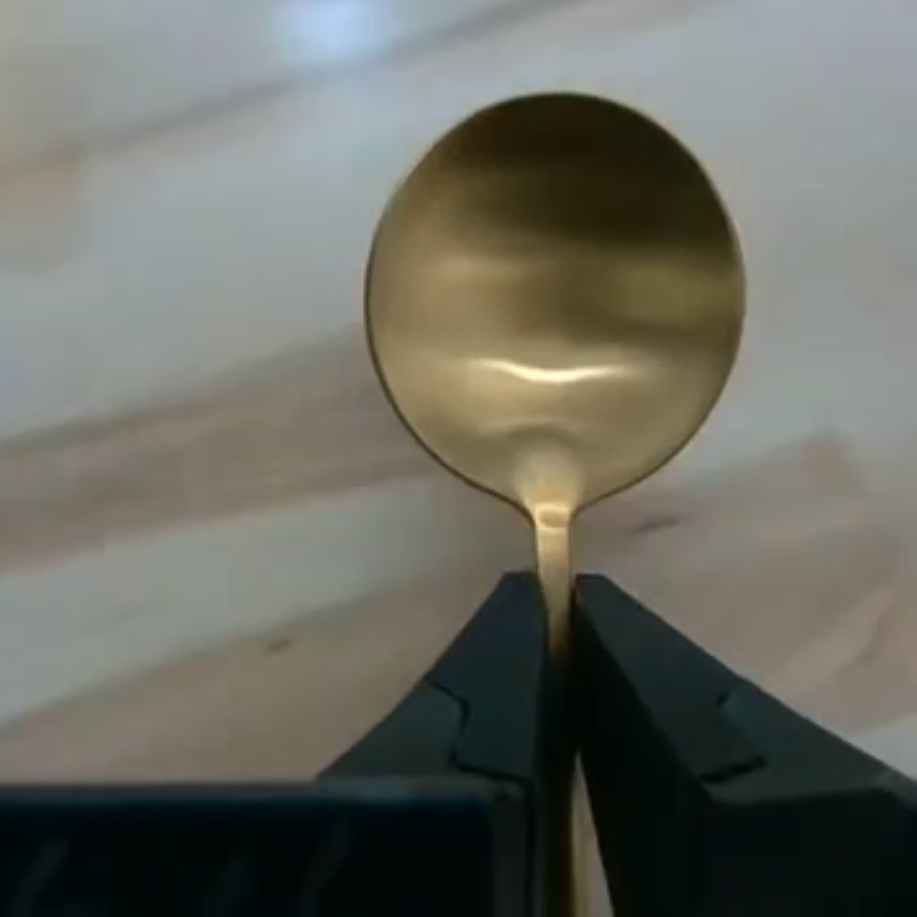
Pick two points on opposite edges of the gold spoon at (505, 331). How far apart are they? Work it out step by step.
Real size: about 4.6 cm
Edge pixels: (373, 252), (687, 440)
Apparent size = sqrt((687 - 373)^2 + (440 - 252)^2) = 366 px
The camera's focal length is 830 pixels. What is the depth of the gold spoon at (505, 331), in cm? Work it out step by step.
Distance = focal length * real size / apparent size = 830 * 4.6 / 366 = 10.4 cm
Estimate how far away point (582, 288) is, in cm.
10.1
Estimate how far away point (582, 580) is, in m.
0.103
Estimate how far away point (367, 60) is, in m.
0.157
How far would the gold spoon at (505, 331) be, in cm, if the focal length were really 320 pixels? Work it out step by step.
Distance = focal length * real size / apparent size = 320 * 4.6 / 366 = 4.0 cm
